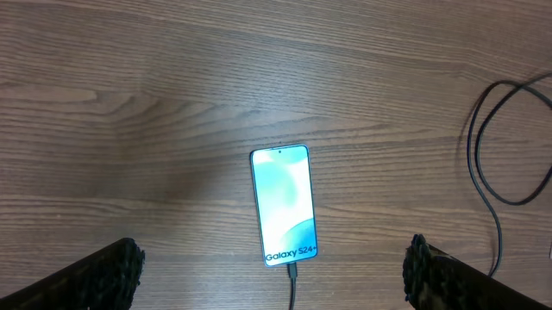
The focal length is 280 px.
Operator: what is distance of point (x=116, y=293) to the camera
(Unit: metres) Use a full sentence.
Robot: The depth of point (x=116, y=293) is 0.084 metres.
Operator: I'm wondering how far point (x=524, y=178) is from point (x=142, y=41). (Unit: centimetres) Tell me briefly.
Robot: Straight-line distance, point (x=142, y=41) to point (x=524, y=178): 61.1 centimetres.
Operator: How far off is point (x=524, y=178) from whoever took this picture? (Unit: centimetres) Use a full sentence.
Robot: Measured from the camera, point (x=524, y=178) is 46.3 centimetres away.
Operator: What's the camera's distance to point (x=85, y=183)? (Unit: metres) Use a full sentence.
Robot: Point (x=85, y=183) sits 0.325 metres from the camera.
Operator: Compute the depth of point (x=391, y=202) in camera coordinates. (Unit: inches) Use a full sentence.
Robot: The camera sees point (x=391, y=202) at a depth of 16.3 inches.
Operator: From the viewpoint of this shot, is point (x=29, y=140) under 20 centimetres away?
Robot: nope
